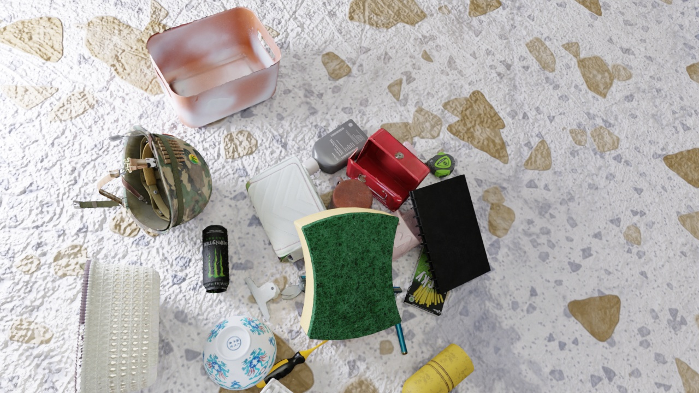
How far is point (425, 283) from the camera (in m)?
1.107
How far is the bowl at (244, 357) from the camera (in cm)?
95.6
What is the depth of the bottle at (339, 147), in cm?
119.2
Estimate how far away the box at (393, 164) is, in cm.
115.1
